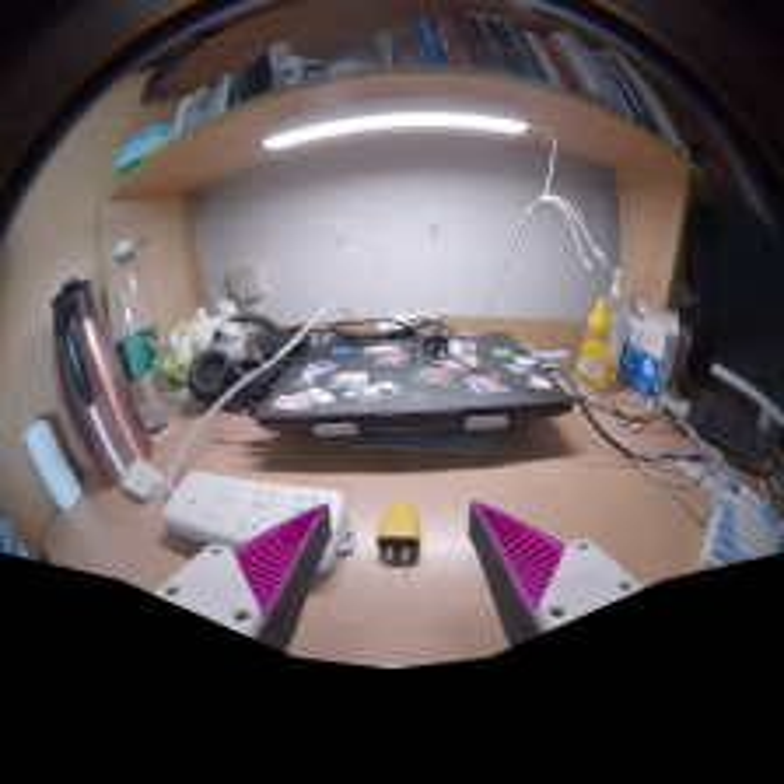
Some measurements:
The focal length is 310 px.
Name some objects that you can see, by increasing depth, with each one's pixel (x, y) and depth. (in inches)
- yellow plug adapter: [400, 526]; 8.5 in
- white power strip: [208, 505]; 8.9 in
- black laptop with stickers: [484, 383]; 13.6 in
- yellow glue bottle: [593, 362]; 16.2 in
- clear plastic bottle: [617, 306]; 16.3 in
- black headphones: [211, 372]; 18.0 in
- white plush toy: [180, 348]; 18.2 in

